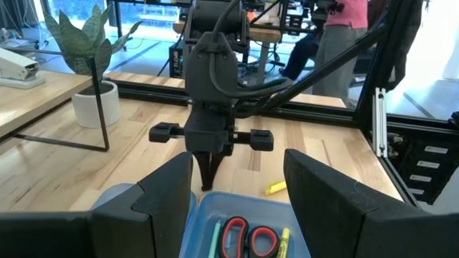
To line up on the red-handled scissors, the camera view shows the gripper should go down.
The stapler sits 38.6cm from the gripper's fingertips.
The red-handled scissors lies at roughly 35.0cm from the camera.
